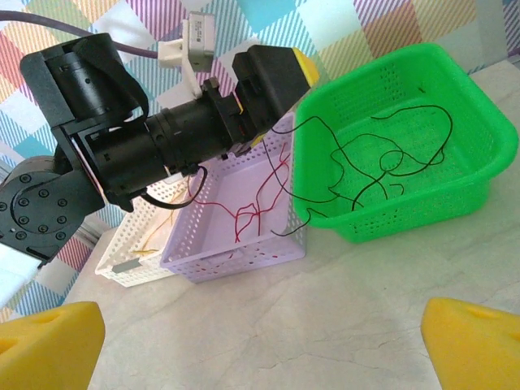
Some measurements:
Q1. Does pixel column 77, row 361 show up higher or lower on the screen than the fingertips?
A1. lower

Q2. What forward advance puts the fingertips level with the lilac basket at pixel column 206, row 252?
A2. approximately 34.9 cm

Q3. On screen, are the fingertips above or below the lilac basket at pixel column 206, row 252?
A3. below

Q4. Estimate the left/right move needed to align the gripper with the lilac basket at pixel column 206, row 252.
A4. left 8.2 cm

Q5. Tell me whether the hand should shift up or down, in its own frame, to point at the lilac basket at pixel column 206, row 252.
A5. down

